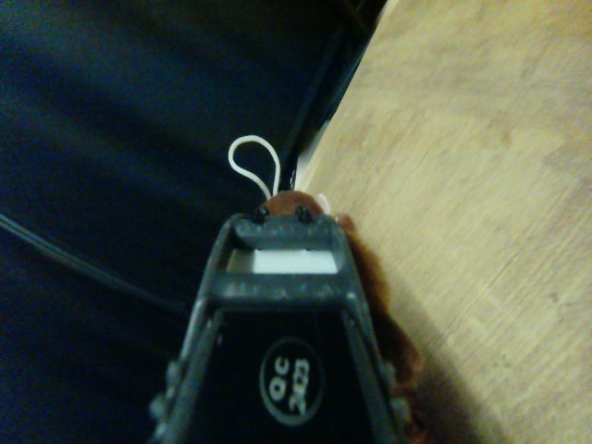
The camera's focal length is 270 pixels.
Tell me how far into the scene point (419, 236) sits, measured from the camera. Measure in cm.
About 26.1 centimetres.
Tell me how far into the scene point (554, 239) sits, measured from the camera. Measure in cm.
Roughly 15.3 centimetres from the viewpoint.
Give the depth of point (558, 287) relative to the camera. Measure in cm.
Maybe 14.2 centimetres.
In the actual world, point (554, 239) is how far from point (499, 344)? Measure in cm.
Roughly 7.0 centimetres.
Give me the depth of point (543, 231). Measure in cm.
I'd say 16.0 centimetres.
